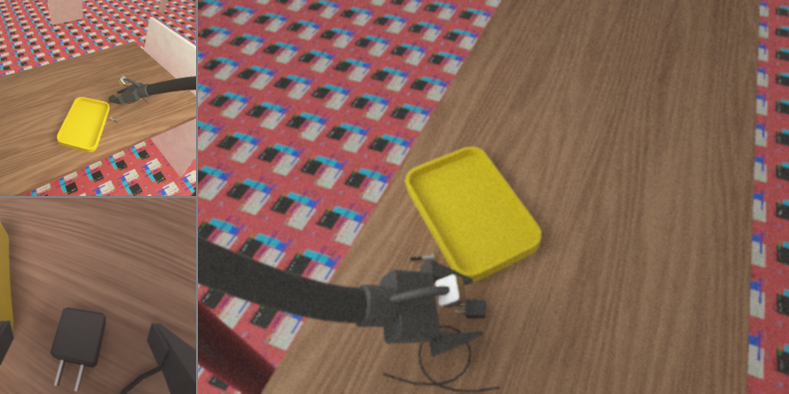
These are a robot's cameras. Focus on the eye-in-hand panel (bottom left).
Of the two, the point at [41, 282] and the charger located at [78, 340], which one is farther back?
the point at [41, 282]
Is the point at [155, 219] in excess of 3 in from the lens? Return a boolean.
true
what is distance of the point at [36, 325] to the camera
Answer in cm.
about 12.2 cm
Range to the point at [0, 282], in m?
about 0.122 m
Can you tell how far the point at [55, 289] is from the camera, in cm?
about 13.7 cm
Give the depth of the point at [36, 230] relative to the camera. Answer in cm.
about 17.8 cm
